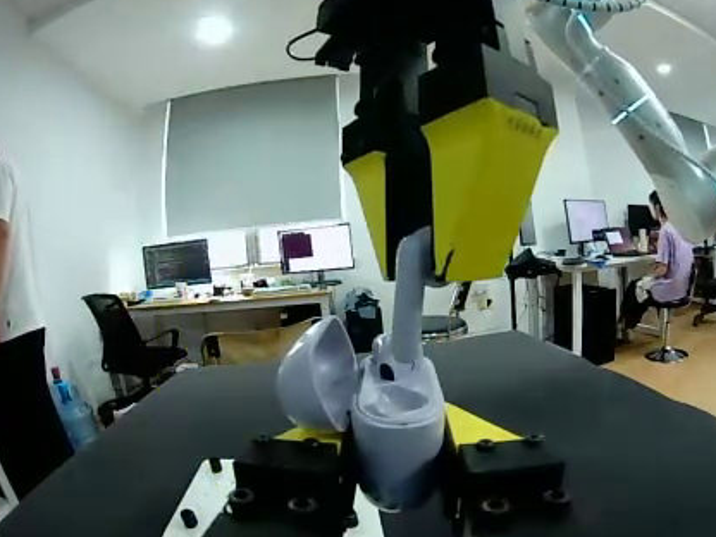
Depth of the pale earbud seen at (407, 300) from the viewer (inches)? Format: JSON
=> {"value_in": 3.5}
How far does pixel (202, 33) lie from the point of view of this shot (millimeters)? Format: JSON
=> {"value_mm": 1903}
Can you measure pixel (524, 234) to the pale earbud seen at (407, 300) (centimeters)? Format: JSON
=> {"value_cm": 235.7}
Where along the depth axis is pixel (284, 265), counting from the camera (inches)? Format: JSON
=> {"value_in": 105.1}
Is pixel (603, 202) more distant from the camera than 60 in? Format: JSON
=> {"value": true}
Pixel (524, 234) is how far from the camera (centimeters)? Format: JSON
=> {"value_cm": 217.9}
